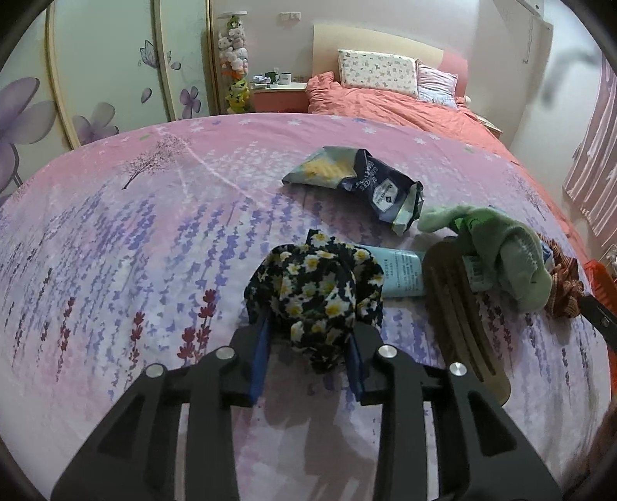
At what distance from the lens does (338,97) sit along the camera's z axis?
1222 mm

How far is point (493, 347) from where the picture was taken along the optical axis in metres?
0.114

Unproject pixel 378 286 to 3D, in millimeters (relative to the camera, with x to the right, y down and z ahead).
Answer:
(32, 16, 105)

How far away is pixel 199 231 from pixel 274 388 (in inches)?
4.89

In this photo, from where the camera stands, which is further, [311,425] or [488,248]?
[488,248]

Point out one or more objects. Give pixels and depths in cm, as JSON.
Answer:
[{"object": "pink bedspread", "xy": [153, 231], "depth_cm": 16.5}, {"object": "green sock", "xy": [509, 247], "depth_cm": 10.0}, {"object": "chip bag", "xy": [370, 181], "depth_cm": 17.0}, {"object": "blue tube", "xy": [401, 270], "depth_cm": 14.1}, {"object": "black daisy-print cloth", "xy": [316, 286], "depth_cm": 9.4}]

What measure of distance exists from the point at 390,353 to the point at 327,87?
1.735 metres

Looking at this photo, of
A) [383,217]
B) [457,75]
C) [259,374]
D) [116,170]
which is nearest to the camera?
[259,374]

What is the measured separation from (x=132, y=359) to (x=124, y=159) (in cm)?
30.4

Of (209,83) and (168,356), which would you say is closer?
(168,356)

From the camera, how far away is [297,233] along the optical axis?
0.169 m

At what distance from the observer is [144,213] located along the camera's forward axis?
0.588ft

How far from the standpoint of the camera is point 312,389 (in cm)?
10.4

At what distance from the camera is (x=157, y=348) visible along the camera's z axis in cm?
10.8

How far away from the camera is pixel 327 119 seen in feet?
1.030

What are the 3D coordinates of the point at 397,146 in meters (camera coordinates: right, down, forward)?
(0.115, -0.134, 0.272)

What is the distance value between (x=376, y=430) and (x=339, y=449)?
0.068 ft

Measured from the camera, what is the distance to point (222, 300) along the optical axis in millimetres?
133
